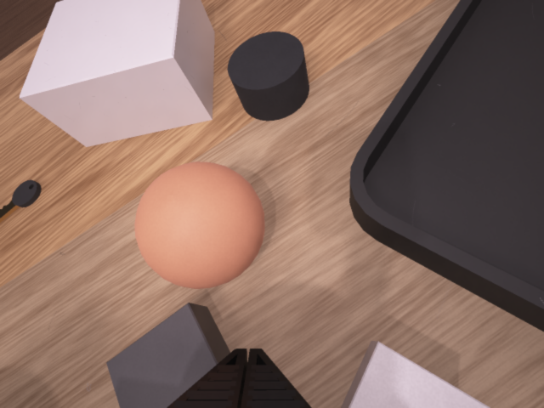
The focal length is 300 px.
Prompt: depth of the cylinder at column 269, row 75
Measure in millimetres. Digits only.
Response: 167

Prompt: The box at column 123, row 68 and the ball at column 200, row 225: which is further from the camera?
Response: box

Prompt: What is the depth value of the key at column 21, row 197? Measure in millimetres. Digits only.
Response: 208

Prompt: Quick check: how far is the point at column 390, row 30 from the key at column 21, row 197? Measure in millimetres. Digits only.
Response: 276

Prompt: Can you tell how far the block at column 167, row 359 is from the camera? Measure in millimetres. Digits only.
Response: 123

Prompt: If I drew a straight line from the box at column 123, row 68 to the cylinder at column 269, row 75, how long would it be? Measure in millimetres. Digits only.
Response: 79

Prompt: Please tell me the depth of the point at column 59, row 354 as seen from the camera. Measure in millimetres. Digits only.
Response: 157

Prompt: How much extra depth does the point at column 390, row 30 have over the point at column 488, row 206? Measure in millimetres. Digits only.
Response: 61

